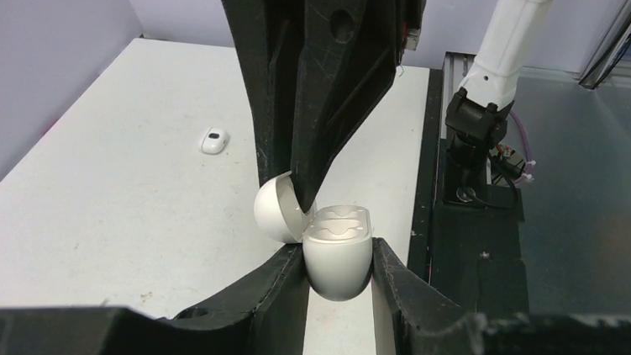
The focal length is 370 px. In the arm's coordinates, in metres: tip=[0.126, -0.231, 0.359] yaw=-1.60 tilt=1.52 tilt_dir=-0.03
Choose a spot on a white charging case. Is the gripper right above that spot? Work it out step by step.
White charging case: at (336, 261)
Where the gripper would land: (340, 245)
Gap right in the picture ≈ 0.001 m
Gap up in the picture ≈ -0.020 m
Picture right, in the arm's axes = (cos(yaw), sin(yaw)) = (cos(-1.60), sin(-1.60)) = (-0.029, -1.000)
Picture up, in the arm's axes = (-sin(yaw), cos(yaw)) = (1.000, -0.029)
Move = gap right × picture right + gap up × picture up = 0.001 × (-0.029, -1.000) + (-0.020) × (1.000, -0.029) = (-0.020, 0.000) m
Target = tip + move = (0.126, -0.231) + (-0.020, 0.000) = (0.106, -0.231) m
Length of the move = √((-0.020)² + 0.000²) = 0.02000 m
Lined up (within 0.02 m)? 0.02000 ≥ 0.02, so no
